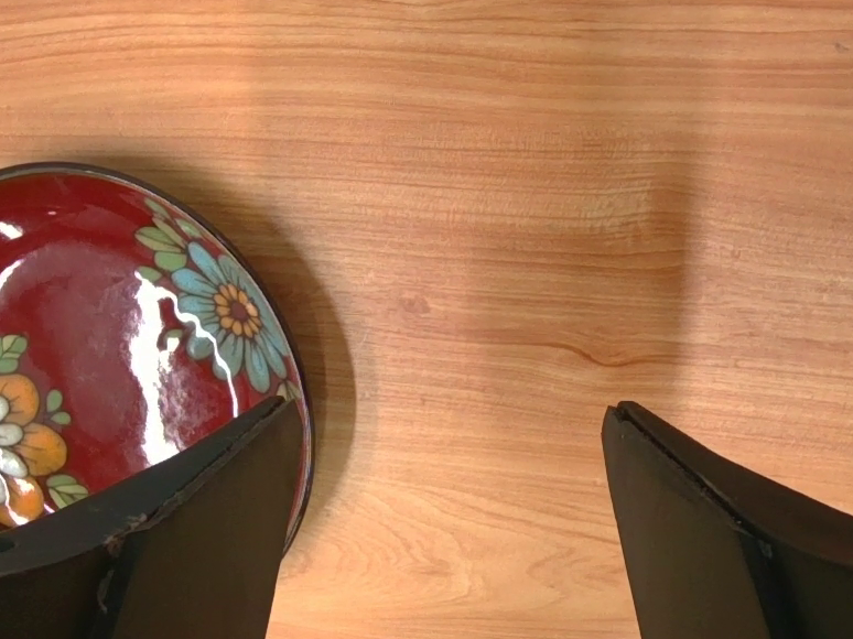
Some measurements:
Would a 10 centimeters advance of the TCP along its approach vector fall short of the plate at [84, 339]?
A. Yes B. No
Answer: B
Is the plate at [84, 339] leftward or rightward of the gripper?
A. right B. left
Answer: B
